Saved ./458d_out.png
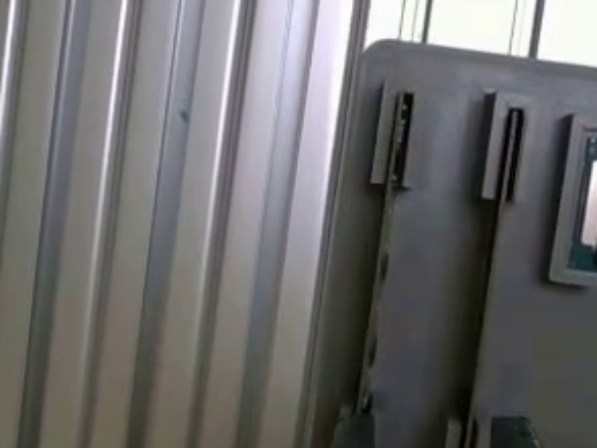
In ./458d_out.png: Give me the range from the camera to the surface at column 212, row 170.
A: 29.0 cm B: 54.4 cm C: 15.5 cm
A
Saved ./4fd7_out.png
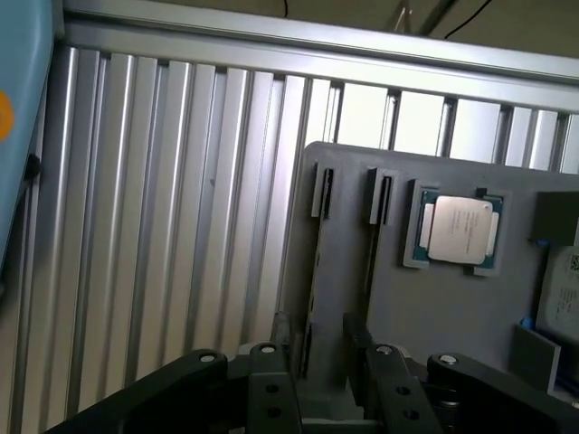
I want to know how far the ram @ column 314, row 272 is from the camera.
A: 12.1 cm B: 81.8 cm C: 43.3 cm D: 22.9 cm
D
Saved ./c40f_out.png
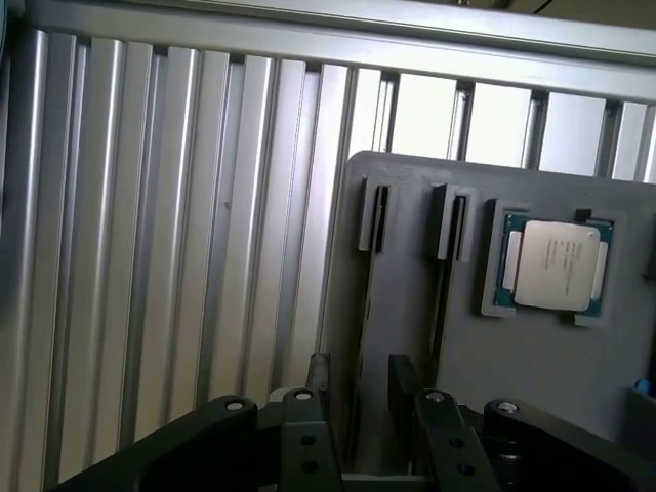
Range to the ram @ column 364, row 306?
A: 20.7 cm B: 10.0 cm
A
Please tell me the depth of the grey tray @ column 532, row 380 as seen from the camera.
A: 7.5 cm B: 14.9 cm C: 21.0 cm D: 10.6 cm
C
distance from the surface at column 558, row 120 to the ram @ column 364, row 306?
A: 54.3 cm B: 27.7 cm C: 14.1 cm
C
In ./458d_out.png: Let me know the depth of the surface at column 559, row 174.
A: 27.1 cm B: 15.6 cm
A
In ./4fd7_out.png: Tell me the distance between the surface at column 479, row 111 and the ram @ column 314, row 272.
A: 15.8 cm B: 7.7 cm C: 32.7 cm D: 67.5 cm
A
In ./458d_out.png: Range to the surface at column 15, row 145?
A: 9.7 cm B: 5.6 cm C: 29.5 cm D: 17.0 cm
C
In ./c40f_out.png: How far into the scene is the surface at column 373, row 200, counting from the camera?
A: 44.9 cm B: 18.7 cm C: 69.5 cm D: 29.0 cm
B
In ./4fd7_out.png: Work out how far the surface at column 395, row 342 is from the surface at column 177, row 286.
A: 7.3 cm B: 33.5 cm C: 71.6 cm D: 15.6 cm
D
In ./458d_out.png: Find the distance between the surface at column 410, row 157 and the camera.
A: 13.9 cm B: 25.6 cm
B
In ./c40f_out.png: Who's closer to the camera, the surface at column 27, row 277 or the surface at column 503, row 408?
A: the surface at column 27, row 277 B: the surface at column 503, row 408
B
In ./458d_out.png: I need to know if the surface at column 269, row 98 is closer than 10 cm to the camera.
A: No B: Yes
A
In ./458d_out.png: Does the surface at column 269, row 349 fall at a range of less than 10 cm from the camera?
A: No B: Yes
A
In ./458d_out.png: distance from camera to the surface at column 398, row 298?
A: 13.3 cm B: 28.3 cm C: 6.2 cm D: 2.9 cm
B
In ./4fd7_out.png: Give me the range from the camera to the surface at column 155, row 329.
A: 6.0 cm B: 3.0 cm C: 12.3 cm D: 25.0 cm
D
